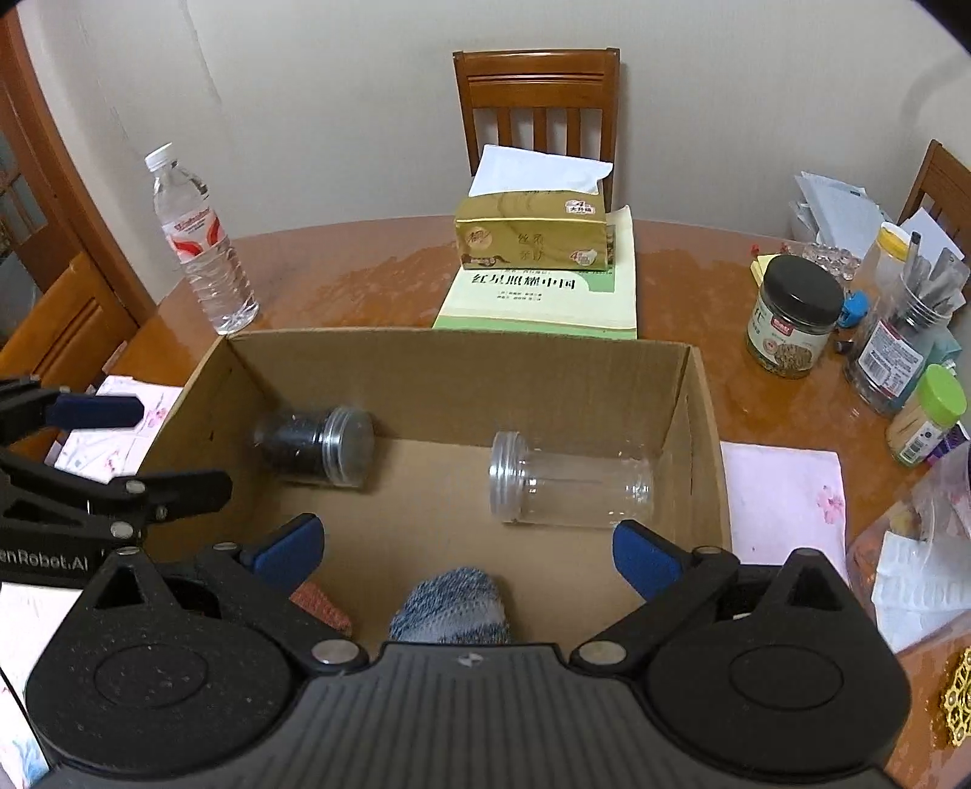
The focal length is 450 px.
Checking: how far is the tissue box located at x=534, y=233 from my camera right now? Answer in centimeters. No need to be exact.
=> 36 cm
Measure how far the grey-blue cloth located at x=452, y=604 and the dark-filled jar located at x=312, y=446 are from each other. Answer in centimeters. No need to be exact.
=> 13 cm
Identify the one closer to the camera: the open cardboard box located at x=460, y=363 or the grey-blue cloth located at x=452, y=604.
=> the grey-blue cloth
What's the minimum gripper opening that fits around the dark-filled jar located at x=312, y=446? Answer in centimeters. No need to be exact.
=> 5 cm
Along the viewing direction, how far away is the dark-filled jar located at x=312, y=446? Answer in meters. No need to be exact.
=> 0.27 m
